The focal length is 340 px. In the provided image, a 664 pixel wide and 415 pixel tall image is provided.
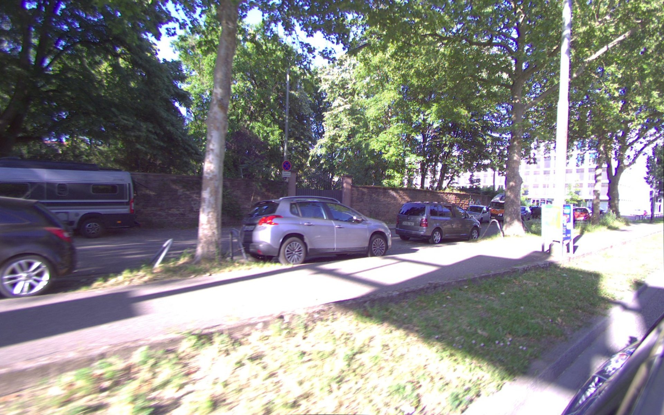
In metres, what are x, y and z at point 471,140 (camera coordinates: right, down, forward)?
(13.19, -5.55, 31.51)

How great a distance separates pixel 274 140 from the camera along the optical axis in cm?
3971

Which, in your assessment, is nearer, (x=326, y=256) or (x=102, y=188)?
(x=326, y=256)

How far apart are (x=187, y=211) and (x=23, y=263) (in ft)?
40.9

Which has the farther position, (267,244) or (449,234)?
(449,234)

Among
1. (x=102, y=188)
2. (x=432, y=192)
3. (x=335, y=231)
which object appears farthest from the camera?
(x=432, y=192)

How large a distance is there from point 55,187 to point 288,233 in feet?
32.5

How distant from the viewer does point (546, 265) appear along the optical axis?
275 inches

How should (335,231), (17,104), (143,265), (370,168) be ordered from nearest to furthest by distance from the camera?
1. (143,265)
2. (335,231)
3. (17,104)
4. (370,168)

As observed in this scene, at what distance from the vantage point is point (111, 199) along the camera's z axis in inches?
521

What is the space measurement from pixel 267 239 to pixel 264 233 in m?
0.16

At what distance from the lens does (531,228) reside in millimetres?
16528

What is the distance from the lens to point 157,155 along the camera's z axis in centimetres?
1960

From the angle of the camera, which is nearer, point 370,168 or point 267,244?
point 267,244

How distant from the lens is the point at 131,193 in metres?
13.6

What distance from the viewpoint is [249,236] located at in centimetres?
751

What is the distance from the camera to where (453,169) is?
122ft

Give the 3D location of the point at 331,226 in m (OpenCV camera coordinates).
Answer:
(0.10, 0.52, 7.99)

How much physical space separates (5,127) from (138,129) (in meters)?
5.45

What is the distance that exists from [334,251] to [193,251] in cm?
311

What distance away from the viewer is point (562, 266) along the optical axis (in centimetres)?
723

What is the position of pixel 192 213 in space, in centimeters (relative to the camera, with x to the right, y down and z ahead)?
(-683, 48, 1740)

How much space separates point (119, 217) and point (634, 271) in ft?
51.7
